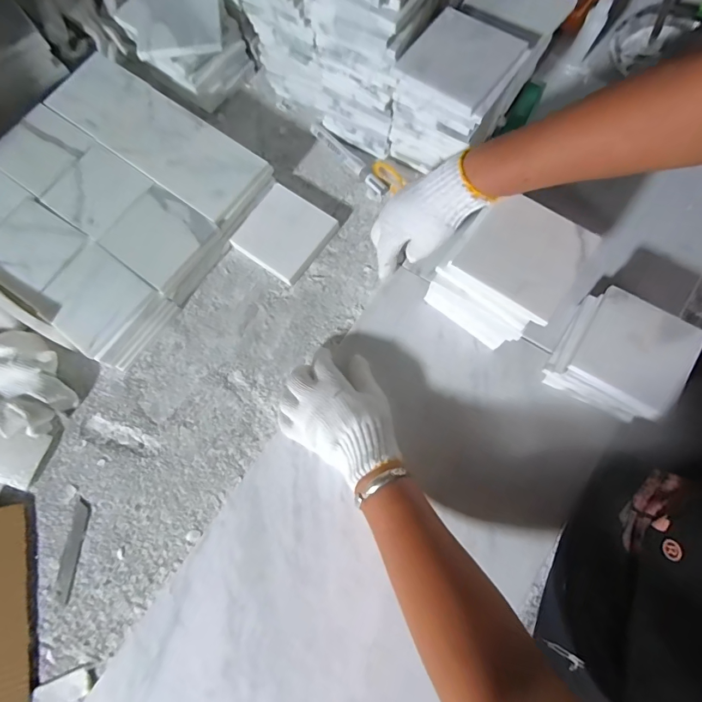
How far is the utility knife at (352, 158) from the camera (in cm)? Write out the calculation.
Opposite edges: (311, 124), (386, 193)
Physical span across the line of sight ≈ 13.7 cm
Span in pixels = √((386 − 311)² + (193 − 124)²) = 102 px
Focal length ≈ 420 px
Distance from the camera = focal length × physical span / span in pixels = 420 × 13.7 / 102 = 56.4 cm
